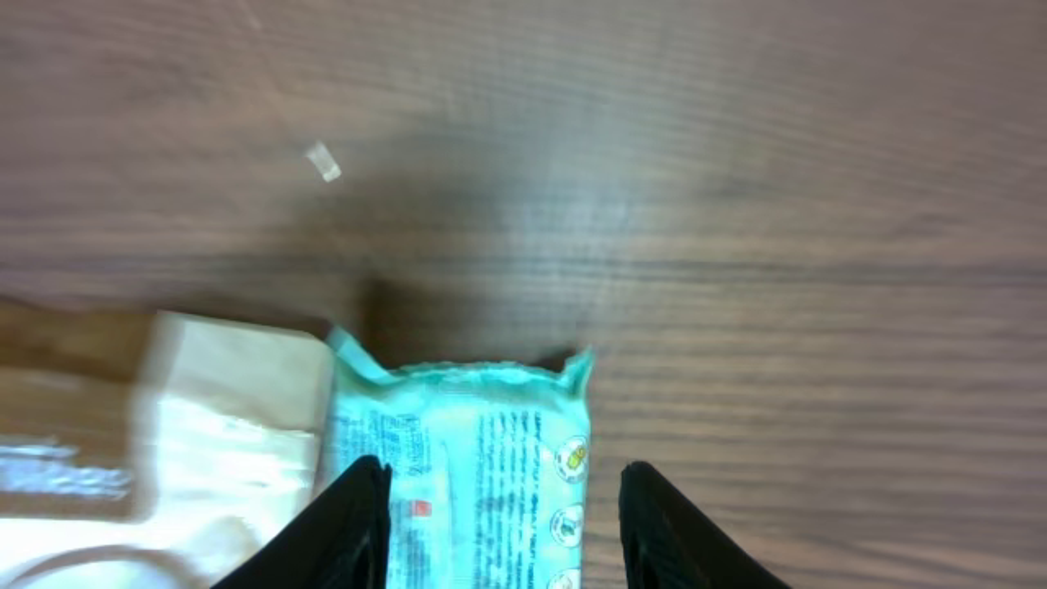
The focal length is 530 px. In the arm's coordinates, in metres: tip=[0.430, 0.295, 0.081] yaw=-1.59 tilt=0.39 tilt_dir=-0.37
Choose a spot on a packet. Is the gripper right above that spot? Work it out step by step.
Packet: at (467, 467)
Spot straight below the gripper: (492, 405)
Gap right in the image ≈ -0.007 m
Gap up in the image ≈ -0.017 m
Image right, in the arm's axes = (cos(yaw), sin(yaw)) = (cos(-1.59), sin(-1.59)) = (-0.019, -1.000)
Image up, in the arm's axes = (-sin(yaw), cos(yaw)) = (1.000, -0.019)
Move = gap right * image right + gap up * image up = -0.007 * (-0.019, -1.000) + (-0.017) * (1.000, -0.019) = (-0.017, 0.007) m
Goal = tip + move = (0.430, 0.295) + (-0.017, 0.007) = (0.413, 0.302) m
Distance to move = sqrt((-0.017)^2 + 0.007^2) = 0.018 m
Lined up (within 0.02 m)? 0.018 < 0.02, so yes
